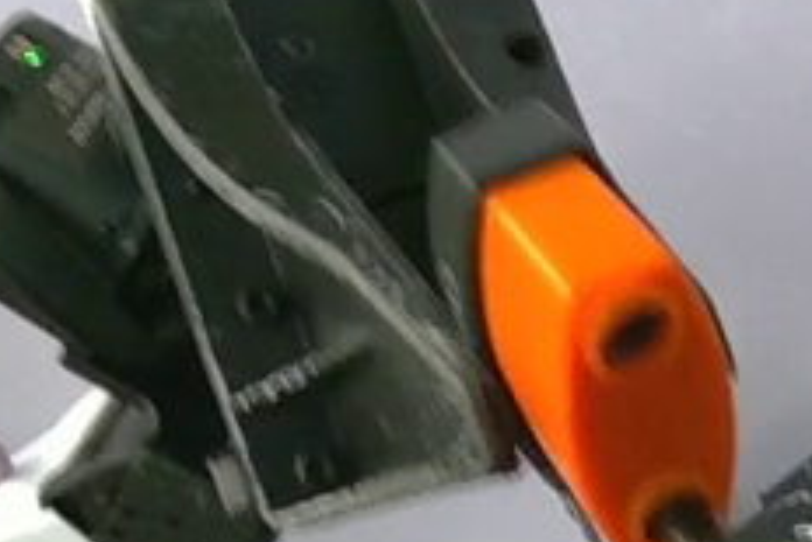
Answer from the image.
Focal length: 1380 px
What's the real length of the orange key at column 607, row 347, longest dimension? Roughly 41 mm at its longest.
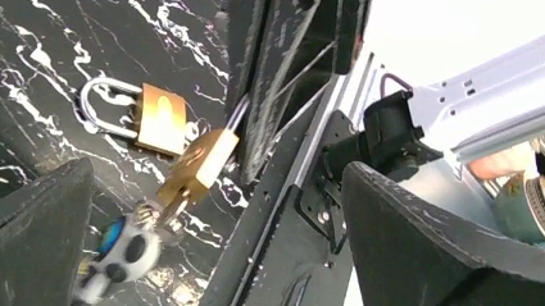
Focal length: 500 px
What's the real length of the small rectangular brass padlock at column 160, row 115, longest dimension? Roughly 111 mm at its longest.
